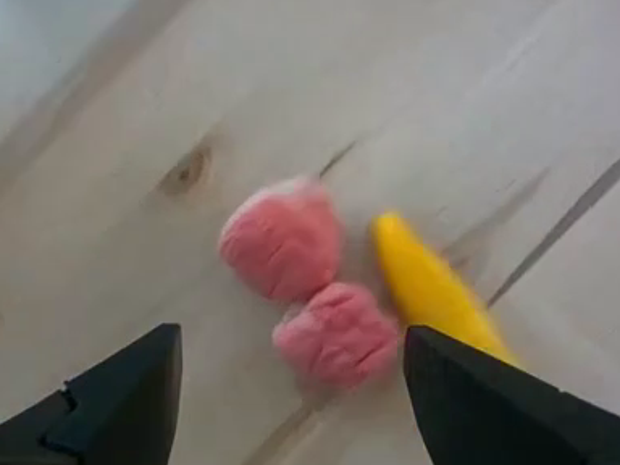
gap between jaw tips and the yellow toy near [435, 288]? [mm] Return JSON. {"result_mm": 43}
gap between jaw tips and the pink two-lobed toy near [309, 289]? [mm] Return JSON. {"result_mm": 20}
